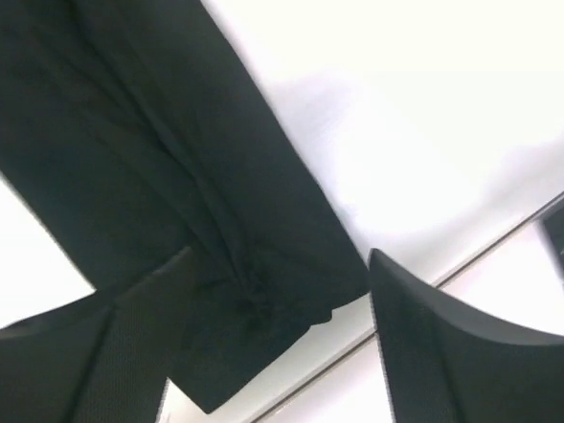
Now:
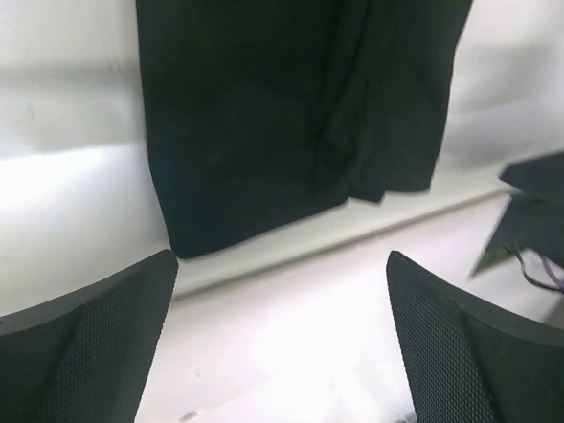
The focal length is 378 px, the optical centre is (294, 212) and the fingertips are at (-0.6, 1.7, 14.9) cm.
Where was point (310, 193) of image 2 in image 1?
[261, 346]
